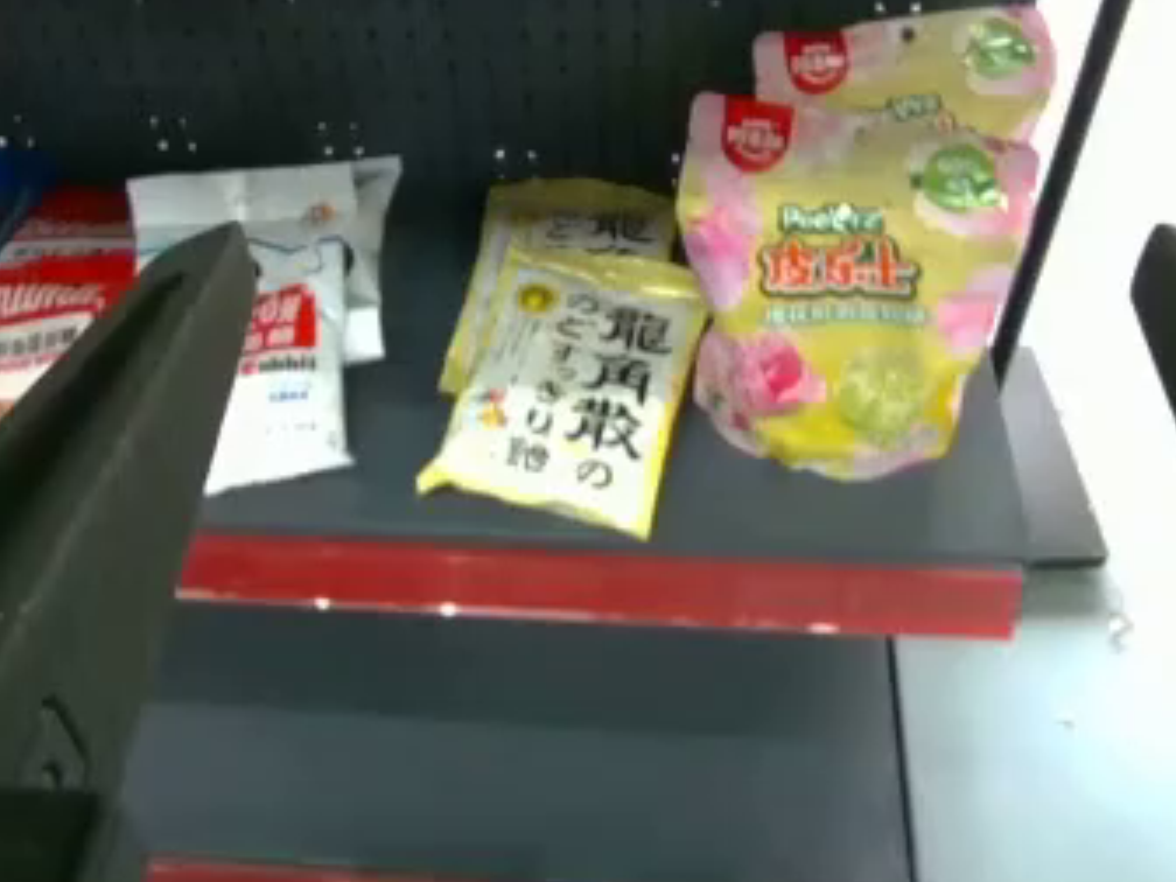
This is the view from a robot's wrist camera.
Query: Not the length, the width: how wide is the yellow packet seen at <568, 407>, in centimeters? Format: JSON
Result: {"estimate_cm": 12.1}
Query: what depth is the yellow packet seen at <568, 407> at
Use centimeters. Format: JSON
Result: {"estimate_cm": 66.5}
